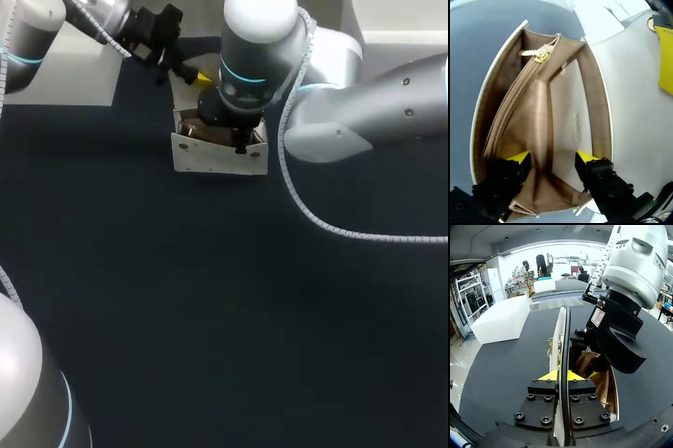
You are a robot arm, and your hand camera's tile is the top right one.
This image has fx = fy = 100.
What's the 3D distance the point at 492,42 to the point at 498,42? Report lengths in centimetres. Reply in plain English.
Answer:
1.3 cm or so.
Can you tell how far the point at 485,63 is from the camera? Report lengths in centimetres. Reply in plain English.
Answer:
12.6 cm from the camera.
What is the distance between the camera and the point at 476,97? Report lengths in centimetres. Reply in plain English.
Answer:
Looks like 11.6 cm.
Camera distance of the point at 498,42? Report lengths in centimetres. Reply in plain English.
Answer:
13.8 cm from the camera.
